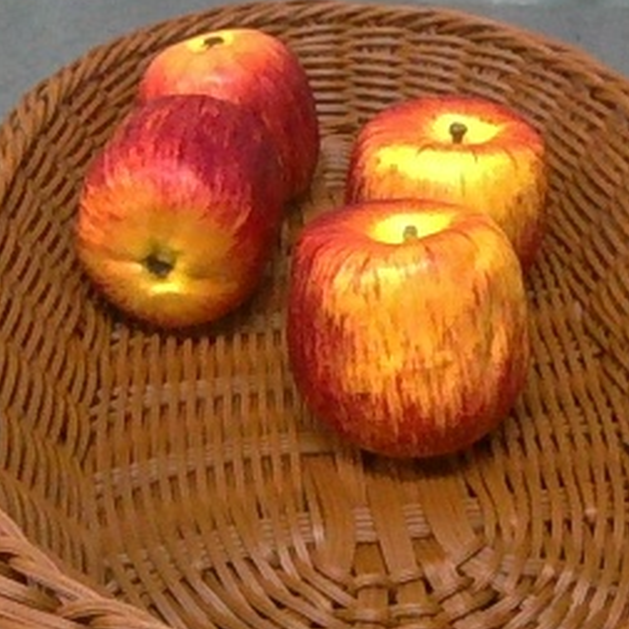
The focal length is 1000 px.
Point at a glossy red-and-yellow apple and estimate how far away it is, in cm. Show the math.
Location: (247, 65)
Endpoints: (173, 45), (319, 140)
Size in pixels = √((319 − 173)² + (140 − 45)²) = 174 px
Real size ≈ 6.8 cm
Depth = focal length × real size ÷ size in pixels = 1000 × 6.8 ÷ 174 = 39.1 cm
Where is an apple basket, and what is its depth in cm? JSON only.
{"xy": [259, 587], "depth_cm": 24.4}
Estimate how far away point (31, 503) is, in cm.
22.9
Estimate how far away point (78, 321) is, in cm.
31.8
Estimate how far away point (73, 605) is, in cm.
17.4
